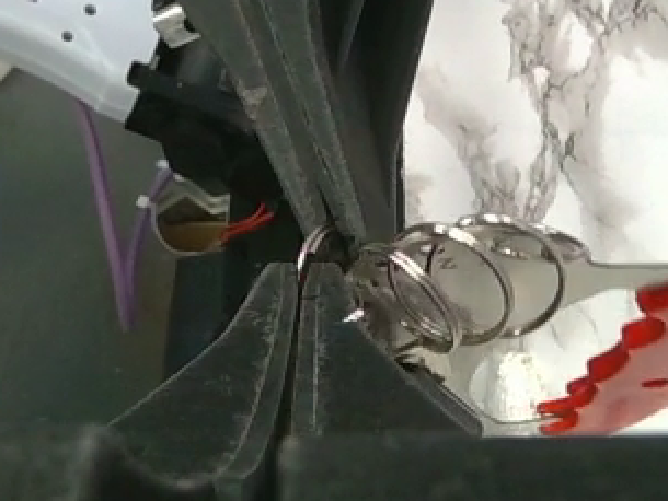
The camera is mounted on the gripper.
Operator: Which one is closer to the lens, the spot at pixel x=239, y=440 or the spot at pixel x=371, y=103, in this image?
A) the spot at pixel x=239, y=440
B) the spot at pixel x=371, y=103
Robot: A
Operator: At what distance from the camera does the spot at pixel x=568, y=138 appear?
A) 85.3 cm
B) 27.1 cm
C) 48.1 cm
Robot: C
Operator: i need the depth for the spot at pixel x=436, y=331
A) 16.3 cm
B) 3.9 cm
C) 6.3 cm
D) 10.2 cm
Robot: A
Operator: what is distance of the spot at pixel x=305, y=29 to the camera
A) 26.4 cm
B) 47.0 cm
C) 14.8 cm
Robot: C
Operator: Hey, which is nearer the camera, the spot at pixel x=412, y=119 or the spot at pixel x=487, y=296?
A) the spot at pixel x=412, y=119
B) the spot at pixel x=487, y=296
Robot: B
